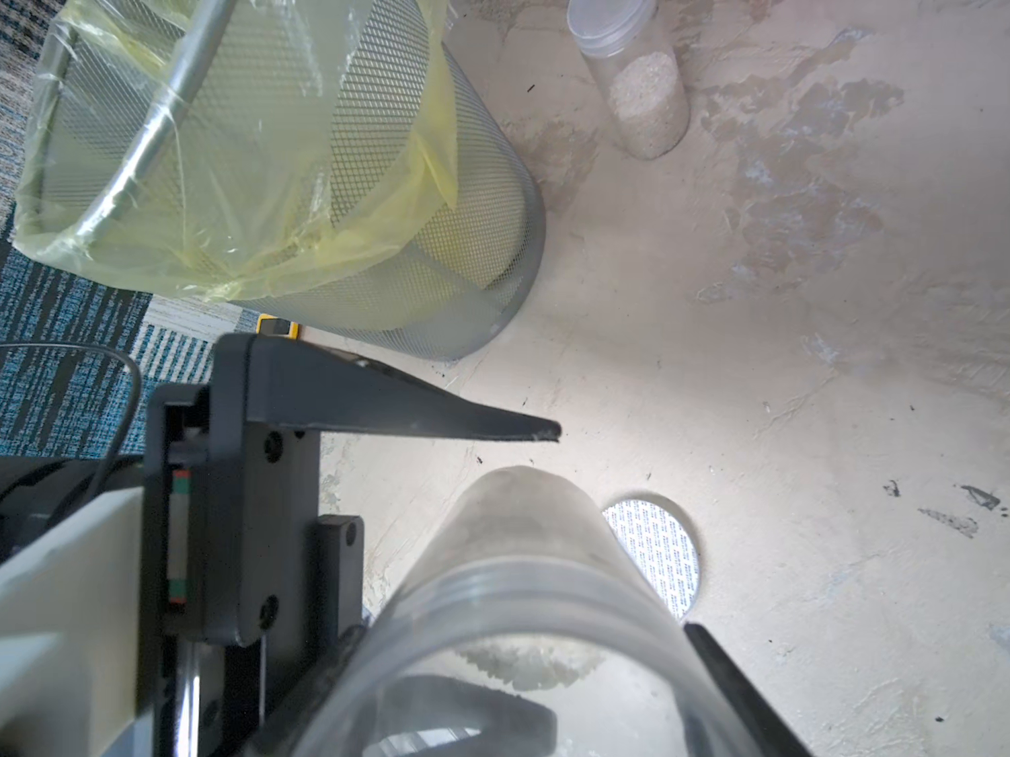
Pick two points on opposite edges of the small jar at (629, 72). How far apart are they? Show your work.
Actual span ≈ 5.6 cm
Edge pixels: (596, 84), (674, 57)
Span in the image = √((674 − 596)² + (84 − 57)²) = 83 px
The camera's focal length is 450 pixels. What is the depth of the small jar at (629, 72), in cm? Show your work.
Distance = focal length × actual span / span in the image = 450 × 5.6 / 83 = 30.4 cm
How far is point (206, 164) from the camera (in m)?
0.194
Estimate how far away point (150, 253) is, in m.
0.217
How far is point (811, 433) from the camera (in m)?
0.290
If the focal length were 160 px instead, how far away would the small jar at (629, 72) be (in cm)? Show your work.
Distance = focal length × actual span / span in the image = 160 × 5.6 / 83 = 10.8 cm
